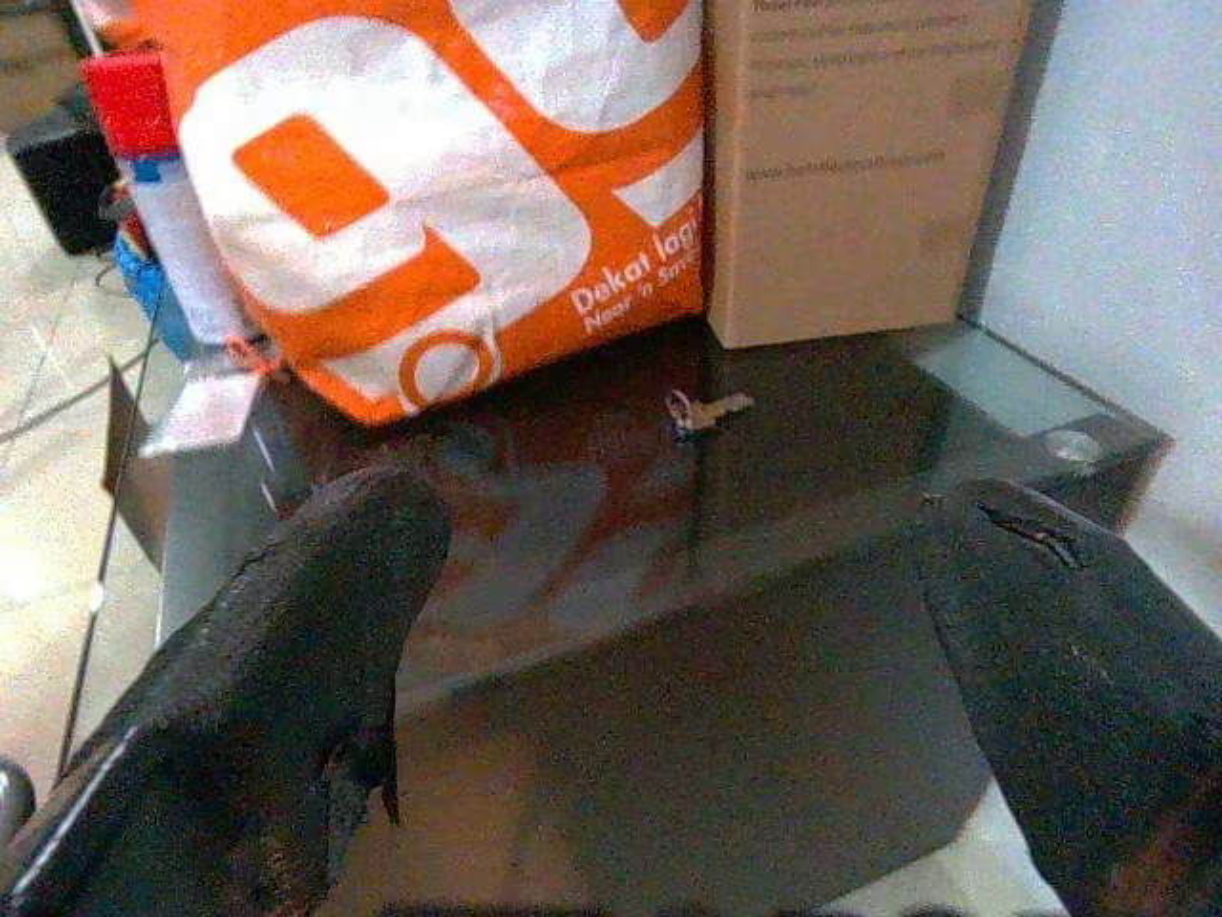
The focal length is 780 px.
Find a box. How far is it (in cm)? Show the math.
Location: (862, 153)
Endpoints: (713, 173), (990, 173)
Apparent size = 990 - 713 = 277 px
Physical size ≈ 18.0 cm
Depth = focal length · physical size / apparent size = 780 · 18.0 / 277 = 50.7 cm
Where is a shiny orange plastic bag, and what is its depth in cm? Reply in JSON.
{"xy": [442, 172], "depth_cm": 41.4}
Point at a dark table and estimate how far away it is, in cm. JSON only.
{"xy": [862, 499], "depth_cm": 41.5}
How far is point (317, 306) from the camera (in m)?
0.442
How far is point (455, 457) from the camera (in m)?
0.461
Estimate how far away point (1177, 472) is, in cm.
46.6
